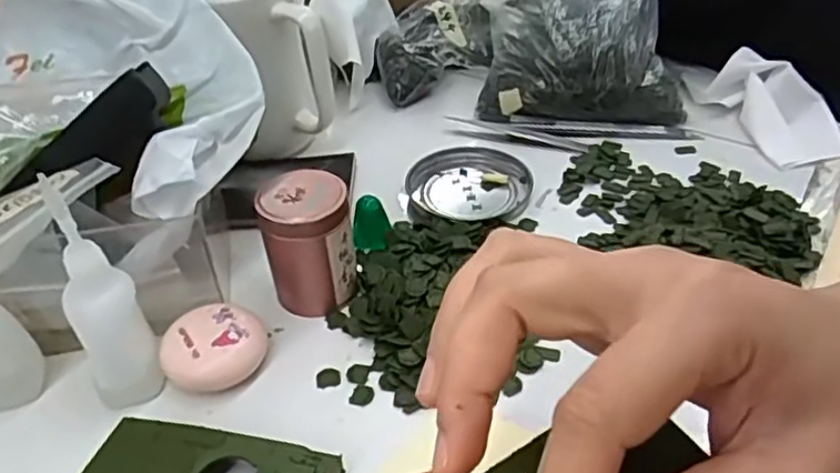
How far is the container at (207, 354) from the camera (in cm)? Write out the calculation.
Opposite edges: (159, 349), (268, 349)
Actual size ≈ 5.3 cm
Size in pixels = 268 − 159 = 109 px
Focal length ≈ 720 px
Depth = focal length × actual size / size in pixels = 720 × 5.3 / 109 = 35.0 cm
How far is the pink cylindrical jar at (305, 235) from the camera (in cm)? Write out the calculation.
Opposite edges: (300, 169), (317, 318)
Actual size ≈ 7.8 cm
Size in pixels = √((317 − 300)² + (318 − 169)²) = 150 px
Depth = focal length × actual size / size in pixels = 720 × 7.8 / 150 = 37.4 cm
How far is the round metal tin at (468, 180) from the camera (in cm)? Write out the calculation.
Opposite edges: (404, 184), (533, 184)
Actual size ≈ 8.4 cm
Size in pixels = 533 − 404 = 129 px
Depth = focal length × actual size / size in pixels = 720 × 8.4 / 129 = 46.9 cm
